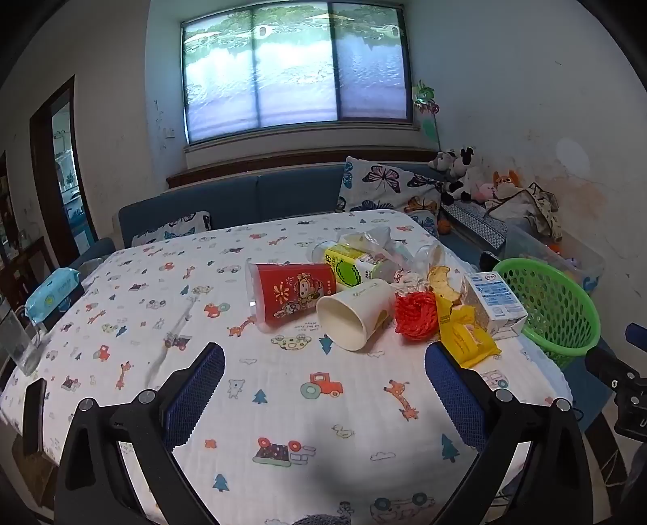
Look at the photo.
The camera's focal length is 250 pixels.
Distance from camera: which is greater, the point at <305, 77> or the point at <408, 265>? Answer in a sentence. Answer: From the camera's viewpoint, the farther of the point at <305, 77> and the point at <408, 265> is the point at <305, 77>.
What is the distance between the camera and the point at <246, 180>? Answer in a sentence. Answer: From the lens, the point at <246, 180> is about 131.8 centimeters away.
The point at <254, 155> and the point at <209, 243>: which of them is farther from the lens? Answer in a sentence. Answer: Between the point at <254, 155> and the point at <209, 243>, the one lying at greater depth is the point at <254, 155>.
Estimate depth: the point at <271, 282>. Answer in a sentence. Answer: Measured from the camera, the point at <271, 282> is 29.8 centimeters away.
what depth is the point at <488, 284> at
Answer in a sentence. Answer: The point at <488, 284> sits 30.3 centimeters from the camera.
